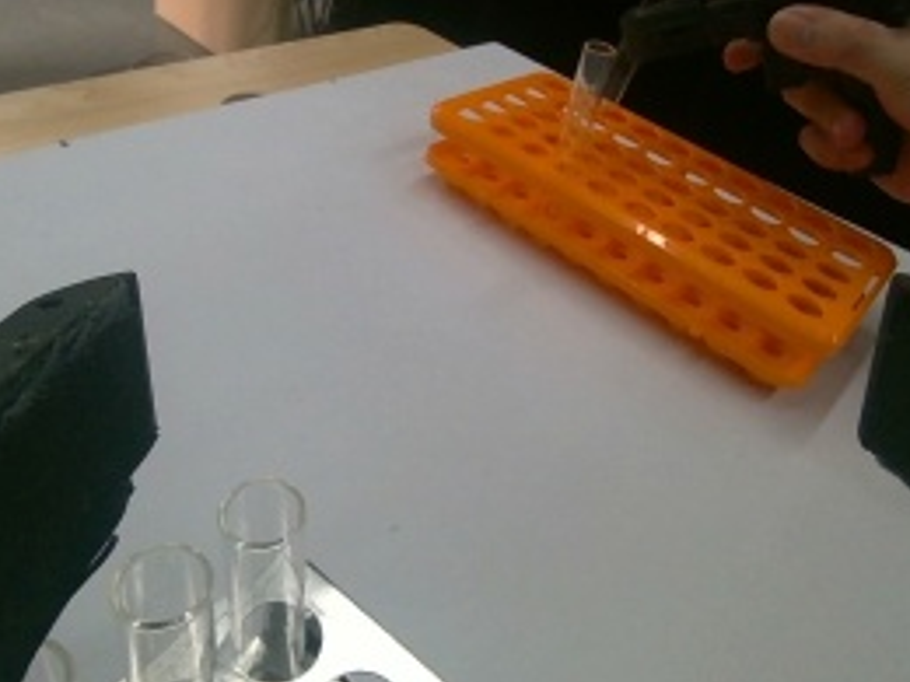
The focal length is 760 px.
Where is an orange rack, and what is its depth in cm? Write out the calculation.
Position in the image: (750, 267)
Edge pixels: (435, 107), (852, 328)
Apparent span = sqrt((852 - 435)^2 + (328 - 107)^2) = 472 px
Actual span ≈ 24.0 cm
Depth = focal length * actual span / apparent span = 760 * 24.0 / 472 = 38.6 cm
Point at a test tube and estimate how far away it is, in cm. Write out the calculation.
Position in the image: (271, 648)
Edge pixels: (232, 583), (305, 580)
Apparent span = sqrt((305 - 232)^2 + (583 - 580)^2) = 73 px
Actual span ≈ 1.3 cm
Depth = focal length * actual span / apparent span = 760 * 1.3 / 73 = 13.5 cm
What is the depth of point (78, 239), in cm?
35.3
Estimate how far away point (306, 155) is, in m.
0.456
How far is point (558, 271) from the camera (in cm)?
41.4
